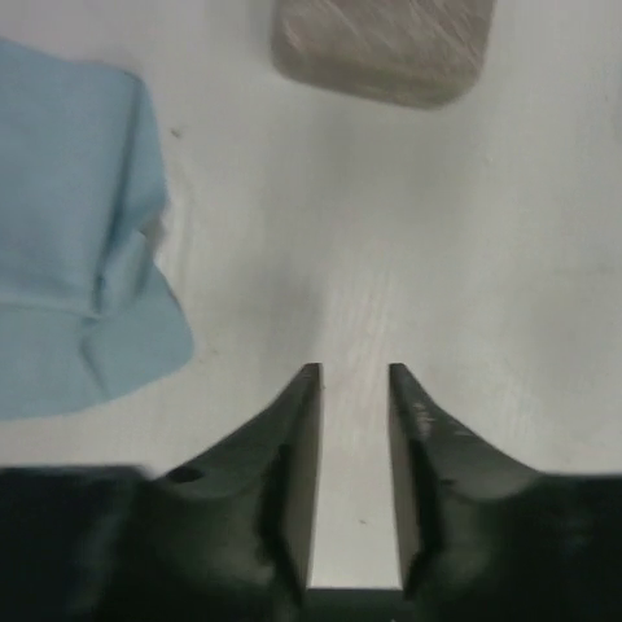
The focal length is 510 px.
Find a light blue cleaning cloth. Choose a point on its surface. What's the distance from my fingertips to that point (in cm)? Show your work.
Where the fingertips would meet: at (352, 375), depth ≈ 14.9 cm
Light blue cleaning cloth: at (60, 318), depth ≈ 17.5 cm
Ahead = object depth - fingertip depth = 17.5 - 14.9 = 2.6 cm
Right of the fingertips ≈ -10.2 cm
Down from the fingertips ≈ -1.6 cm
Distance = √(ahead² + right² + down²) = √(2.6² + (-10.2)² + (-1.6)²) = 10.6 cm
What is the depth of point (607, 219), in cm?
21.7
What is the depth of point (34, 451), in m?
0.181
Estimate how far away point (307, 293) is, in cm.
19.3
